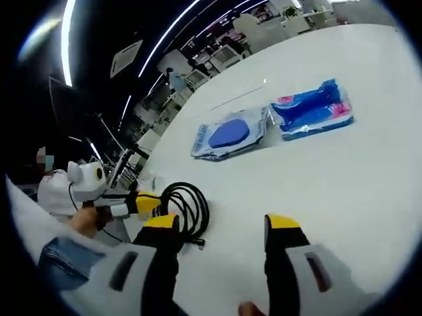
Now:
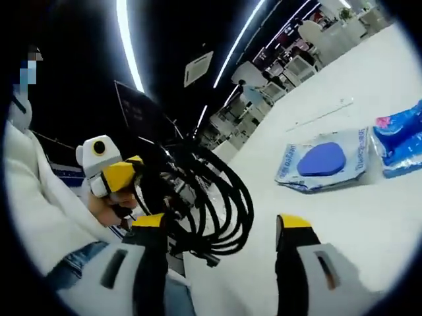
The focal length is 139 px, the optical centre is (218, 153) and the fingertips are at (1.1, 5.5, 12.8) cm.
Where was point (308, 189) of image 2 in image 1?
[218, 158]
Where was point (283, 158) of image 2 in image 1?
[197, 136]
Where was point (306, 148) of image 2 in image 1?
[217, 125]
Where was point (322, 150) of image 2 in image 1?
[229, 125]
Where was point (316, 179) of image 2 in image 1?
[224, 148]
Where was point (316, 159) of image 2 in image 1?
[224, 133]
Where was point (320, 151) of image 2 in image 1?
[227, 127]
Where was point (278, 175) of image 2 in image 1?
[193, 150]
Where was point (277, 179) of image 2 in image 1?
[193, 154]
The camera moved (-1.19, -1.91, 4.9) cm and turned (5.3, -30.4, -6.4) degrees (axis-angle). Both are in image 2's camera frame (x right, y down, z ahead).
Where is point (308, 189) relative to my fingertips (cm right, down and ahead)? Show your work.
Same point in image 1: (218, 158)
Lens distortion: too large to triangulate
Depth ≈ 18.9 cm
Right of the camera ≈ 14.8 cm
Down from the camera ≈ 6.0 cm
Offset = (right, down, depth) − fingertips = (14.8, 6.0, 18.9) − (1.1, 5.5, 12.8) = (13.7, 0.5, 6.1) cm
Between the fingers? no
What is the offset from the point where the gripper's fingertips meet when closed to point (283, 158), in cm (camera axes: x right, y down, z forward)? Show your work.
Same point in image 1: (197, 136)
Lens distortion: small
Corrected for the turn = (197, 136) rotated by (-5.3, 30.4, 6.4) degrees = (275, 151)
Disparity in x = 275 − 283 = -8 px, too small to triangulate
Depth ≈ 30.0 cm
Right of the camera ≈ 15.3 cm
Down from the camera ≈ 1.1 cm
Offset = (right, down, depth) − fingertips = (15.3, 1.1, 30.0) − (1.1, 5.5, 12.8) = (14.2, -4.4, 17.2) cm
Between the fingers? no
